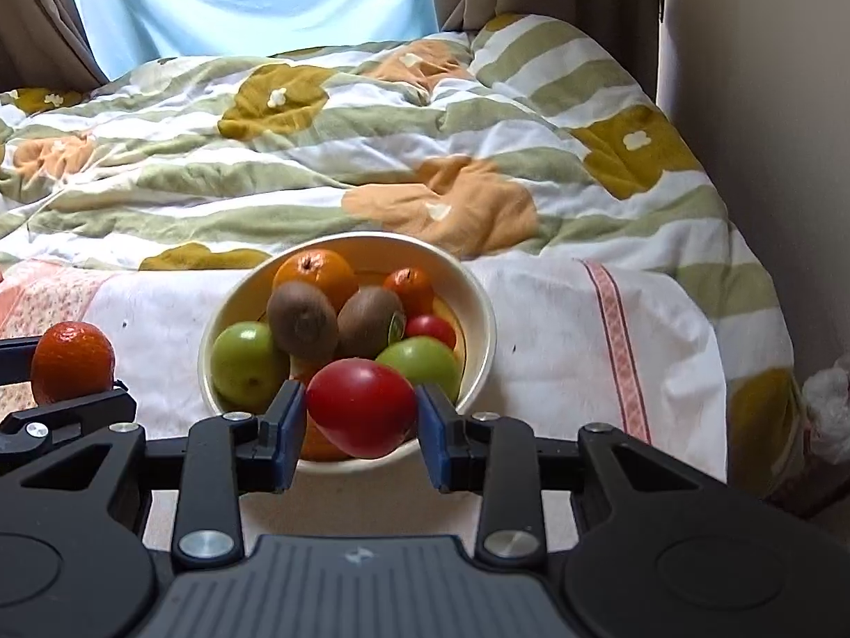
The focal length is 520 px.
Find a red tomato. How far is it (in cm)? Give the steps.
Location: (428, 324)
Edges: (406, 323), (456, 335)
Size in the image = √((456 − 406)² + (335 − 323)²) = 51 px
Physical size ≈ 3.3 cm
Depth = focal length × physical size ÷ size in the image = 520 × 3.3 ÷ 51 = 33.6 cm
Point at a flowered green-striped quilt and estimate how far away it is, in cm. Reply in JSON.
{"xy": [506, 136], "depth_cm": 79.2}
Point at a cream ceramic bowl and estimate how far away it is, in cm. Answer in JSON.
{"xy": [374, 255], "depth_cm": 40.2}
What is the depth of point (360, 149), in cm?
84.5
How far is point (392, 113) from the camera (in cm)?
86.0
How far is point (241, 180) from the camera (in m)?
0.871
